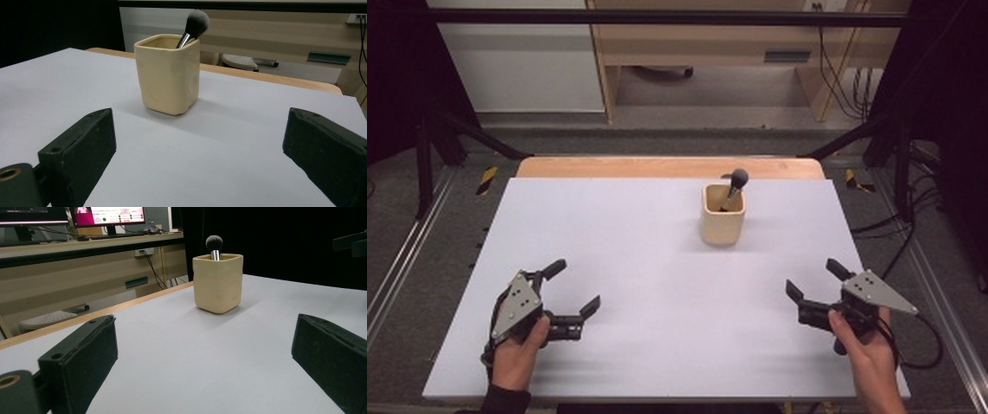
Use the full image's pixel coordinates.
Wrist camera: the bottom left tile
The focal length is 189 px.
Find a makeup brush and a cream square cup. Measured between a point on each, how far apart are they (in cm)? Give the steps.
Makeup brush: pixel (214, 245), depth: about 40.3 cm
Cream square cup: pixel (218, 282), depth: about 35.1 cm
Difference across the image: about 8.8 cm
Depth difference = 40.3 - 35.1 = 5.2 cm
Straight-line distance = sqrt(difference across the image^2 + depth difference^2) = sqrt(8.8^2 + 5.2^2) = 10.2 cm
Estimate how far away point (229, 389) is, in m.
0.209
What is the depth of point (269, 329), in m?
0.320
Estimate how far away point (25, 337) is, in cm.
38.8
